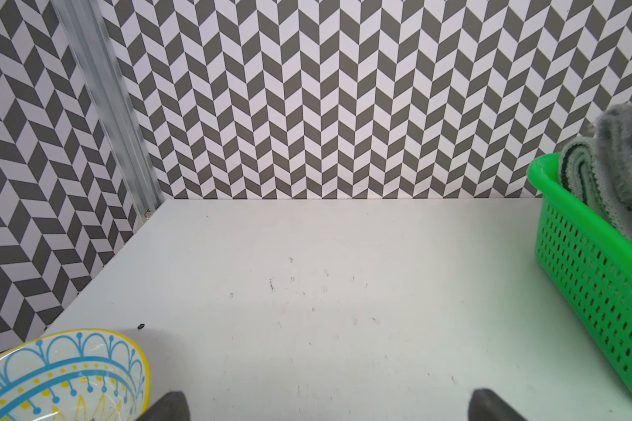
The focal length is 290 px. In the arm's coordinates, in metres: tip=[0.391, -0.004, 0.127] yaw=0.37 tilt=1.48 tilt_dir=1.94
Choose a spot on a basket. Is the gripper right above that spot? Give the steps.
Basket: pixel (605, 277)
Where the gripper would land: below the picture
Error right in the picture ~ 0.234 m
Error up in the picture ~ 0.110 m
Picture right, in the arm's axes = (cos(yaw), sin(yaw)) = (cos(0.37), sin(0.37)) = (0.932, 0.362)
Picture up, in the arm's axes = (-sin(yaw), cos(yaw)) = (-0.362, 0.932)
Move = error right * picture right + error up * picture up = 0.234 * (0.932, 0.362) + 0.110 * (-0.362, 0.932) = (0.178, 0.187) m
New position = tip + move = (0.391, -0.004) + (0.178, 0.187) = (0.569, 0.183) m
Length of the move = sqrt(0.178**2 + 0.187**2) = 0.258 m
Lined up (within 0.02 m)? 0.258 >= 0.02, so no
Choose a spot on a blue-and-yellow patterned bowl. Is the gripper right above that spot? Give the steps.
Blue-and-yellow patterned bowl: pixel (20, 403)
Where the gripper would land: below the picture
Error right in the picture ~ -0.186 m
Error up in the picture ~ 0.049 m
Picture right, in the arm's axes = (cos(yaw), sin(yaw)) = (cos(0.37), sin(0.37)) = (0.932, 0.362)
Picture up, in the arm's axes = (-sin(yaw), cos(yaw)) = (-0.362, 0.932)
Move = error right * picture right + error up * picture up = -0.186 * (0.932, 0.362) + 0.049 * (-0.362, 0.932) = (-0.191, -0.022) m
New position = tip + move = (0.391, -0.004) + (-0.191, -0.022) = (0.200, -0.026) m
Length of the move = sqrt((-0.191)**2 + (-0.022)**2) = 0.192 m
Lined up (within 0.02 m)? 0.192 >= 0.02, so no
